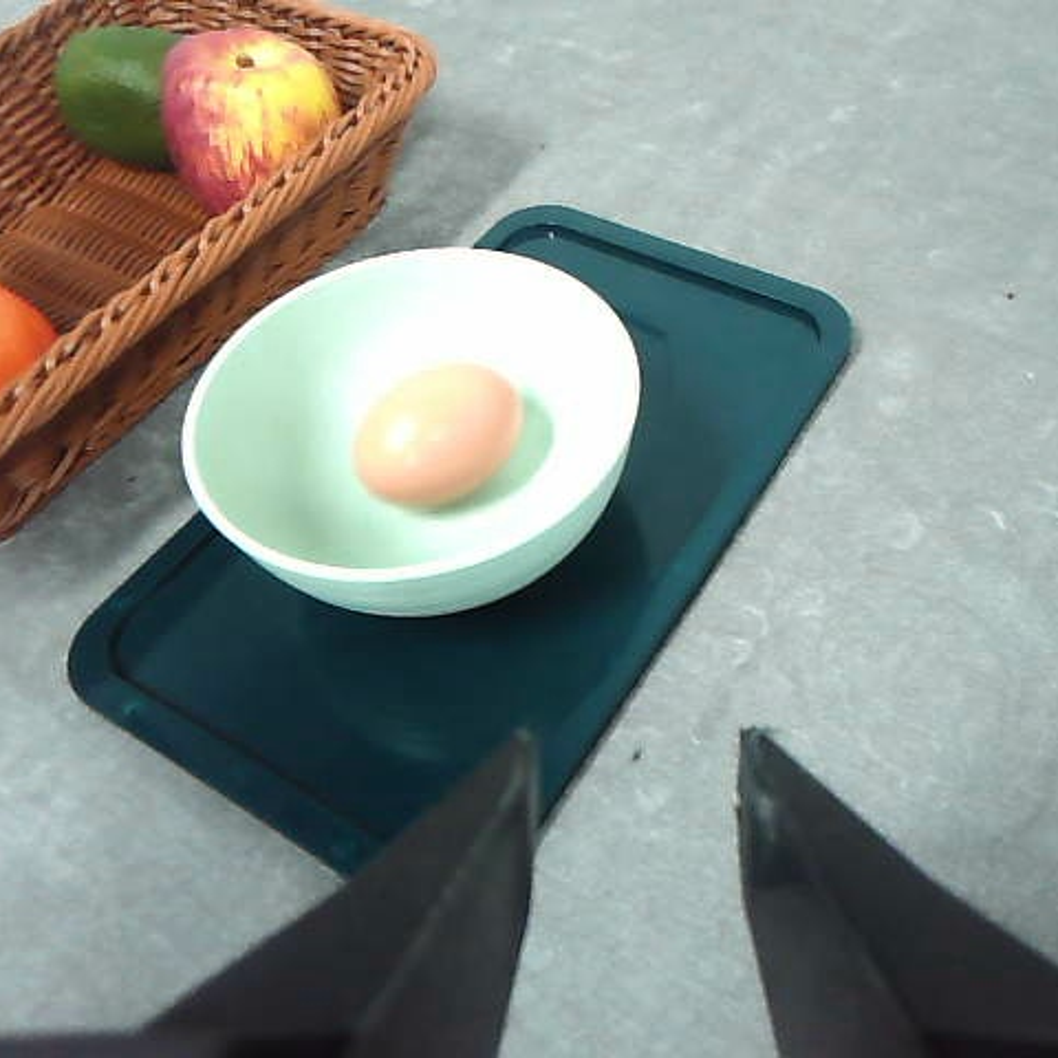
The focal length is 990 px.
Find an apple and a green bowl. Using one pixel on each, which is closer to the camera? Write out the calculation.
Apple: at (245, 93), depth ≈ 38.9 cm
Green bowl: at (278, 402), depth ≈ 32.4 cm
Comparison: 32.4 < 38.9
Closer: green bowl
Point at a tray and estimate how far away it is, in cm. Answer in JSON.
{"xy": [329, 717], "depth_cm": 30.0}
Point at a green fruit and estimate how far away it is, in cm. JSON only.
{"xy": [109, 65], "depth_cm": 41.8}
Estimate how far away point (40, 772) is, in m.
0.298
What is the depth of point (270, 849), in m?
0.281
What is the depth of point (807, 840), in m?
0.094
